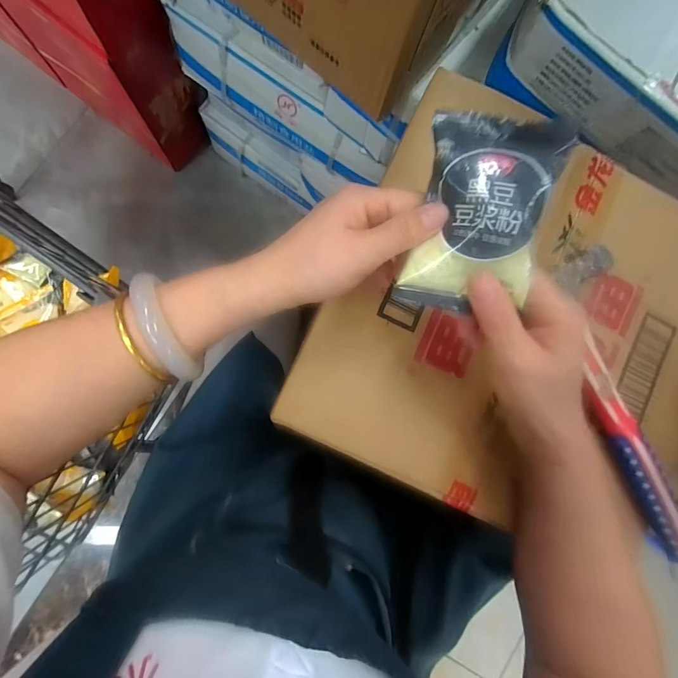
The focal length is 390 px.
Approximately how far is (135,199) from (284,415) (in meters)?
0.933

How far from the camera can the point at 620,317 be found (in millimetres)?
330

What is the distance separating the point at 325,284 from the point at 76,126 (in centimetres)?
109.4

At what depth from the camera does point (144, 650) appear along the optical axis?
0.188 m

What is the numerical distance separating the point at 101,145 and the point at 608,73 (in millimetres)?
1068

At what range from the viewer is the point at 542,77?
38.3cm

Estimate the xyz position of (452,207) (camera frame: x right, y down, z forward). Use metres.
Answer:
(0.063, -0.073, 0.218)

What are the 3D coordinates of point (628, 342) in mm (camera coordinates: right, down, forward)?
(244, 3, 330)

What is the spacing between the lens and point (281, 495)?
43.0 centimetres

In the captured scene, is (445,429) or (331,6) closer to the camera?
(445,429)

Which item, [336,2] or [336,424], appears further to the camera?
[336,2]

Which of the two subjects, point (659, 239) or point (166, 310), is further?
point (659, 239)

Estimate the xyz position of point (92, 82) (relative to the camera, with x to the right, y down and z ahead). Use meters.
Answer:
(-0.517, -0.540, 0.822)

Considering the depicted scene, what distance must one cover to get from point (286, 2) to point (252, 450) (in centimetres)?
46.5

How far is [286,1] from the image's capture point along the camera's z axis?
38.3 cm

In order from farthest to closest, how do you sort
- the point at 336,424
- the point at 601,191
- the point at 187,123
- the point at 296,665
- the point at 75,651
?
the point at 187,123 → the point at 601,191 → the point at 336,424 → the point at 296,665 → the point at 75,651

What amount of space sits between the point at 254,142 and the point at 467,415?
788 mm

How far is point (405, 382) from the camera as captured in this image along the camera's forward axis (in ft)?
1.022

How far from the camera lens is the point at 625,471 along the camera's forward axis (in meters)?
0.311

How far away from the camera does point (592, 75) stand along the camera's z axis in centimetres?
35.3

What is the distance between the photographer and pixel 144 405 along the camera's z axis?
1.536 feet

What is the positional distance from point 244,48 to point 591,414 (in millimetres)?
665

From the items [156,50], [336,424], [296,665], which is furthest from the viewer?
[156,50]
